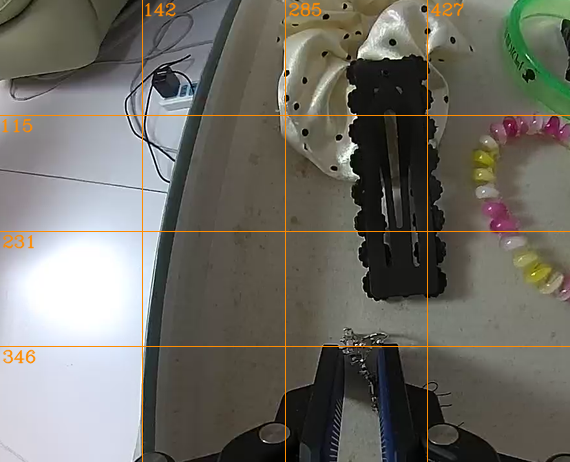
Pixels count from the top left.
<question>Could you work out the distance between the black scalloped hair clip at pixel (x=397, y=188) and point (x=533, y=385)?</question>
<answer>3.3in</answer>
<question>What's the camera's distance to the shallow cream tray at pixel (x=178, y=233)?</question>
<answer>4.9in</answer>
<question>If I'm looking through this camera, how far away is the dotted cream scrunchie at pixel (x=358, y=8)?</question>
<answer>5.1in</answer>
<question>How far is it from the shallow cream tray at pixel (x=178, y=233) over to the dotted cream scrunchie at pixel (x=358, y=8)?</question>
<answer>4.0in</answer>
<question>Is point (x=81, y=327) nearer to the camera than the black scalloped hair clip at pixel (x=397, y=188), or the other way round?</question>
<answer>the black scalloped hair clip at pixel (x=397, y=188)</answer>
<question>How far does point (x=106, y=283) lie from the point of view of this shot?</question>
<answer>32.1in</answer>
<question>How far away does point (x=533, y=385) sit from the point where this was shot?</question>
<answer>4.3in</answer>
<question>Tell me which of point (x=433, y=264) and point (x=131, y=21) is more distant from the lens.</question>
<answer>point (x=131, y=21)</answer>
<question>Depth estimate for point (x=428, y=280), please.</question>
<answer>4.8in</answer>
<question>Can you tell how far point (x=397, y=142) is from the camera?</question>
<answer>4.9in</answer>
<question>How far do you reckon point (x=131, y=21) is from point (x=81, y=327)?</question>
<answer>33.6in</answer>
